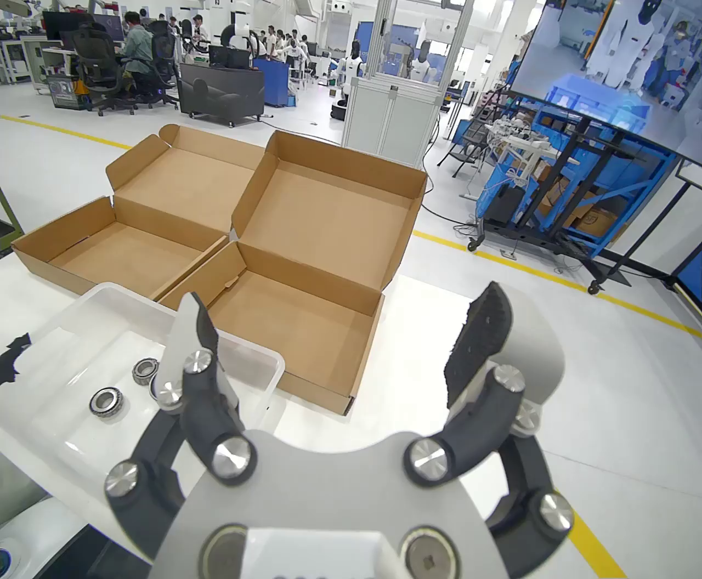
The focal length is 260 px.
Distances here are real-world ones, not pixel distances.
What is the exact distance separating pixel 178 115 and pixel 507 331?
4.316 metres

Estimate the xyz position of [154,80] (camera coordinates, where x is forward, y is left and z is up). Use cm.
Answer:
(317.2, 241.4, 253.3)

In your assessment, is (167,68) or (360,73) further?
(360,73)

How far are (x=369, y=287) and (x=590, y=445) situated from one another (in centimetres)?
126.9

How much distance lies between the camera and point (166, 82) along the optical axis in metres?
3.312

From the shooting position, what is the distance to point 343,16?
484.9 centimetres

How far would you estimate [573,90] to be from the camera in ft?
4.390

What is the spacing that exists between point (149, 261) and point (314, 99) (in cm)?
600.1

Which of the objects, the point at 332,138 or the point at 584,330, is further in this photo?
the point at 332,138

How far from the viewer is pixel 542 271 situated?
6.272 feet

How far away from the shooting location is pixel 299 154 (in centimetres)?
53.5

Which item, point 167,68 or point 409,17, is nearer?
point 409,17

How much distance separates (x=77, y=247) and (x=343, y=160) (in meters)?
0.579

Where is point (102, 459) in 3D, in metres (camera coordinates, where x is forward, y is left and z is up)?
(0.292, 0.291, -0.222)

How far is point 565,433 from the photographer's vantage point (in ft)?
3.260

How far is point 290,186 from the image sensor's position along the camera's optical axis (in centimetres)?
53.8

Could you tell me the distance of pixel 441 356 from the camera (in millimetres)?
479

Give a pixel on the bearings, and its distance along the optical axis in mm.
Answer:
(106, 401), 332 mm
